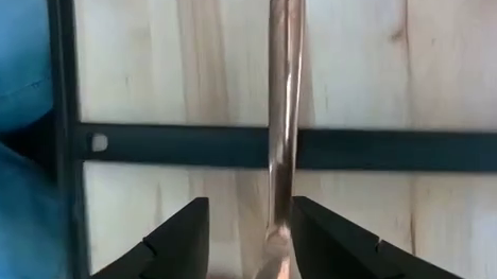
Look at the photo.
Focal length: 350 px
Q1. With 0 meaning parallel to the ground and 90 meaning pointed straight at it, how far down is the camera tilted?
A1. About 76 deg

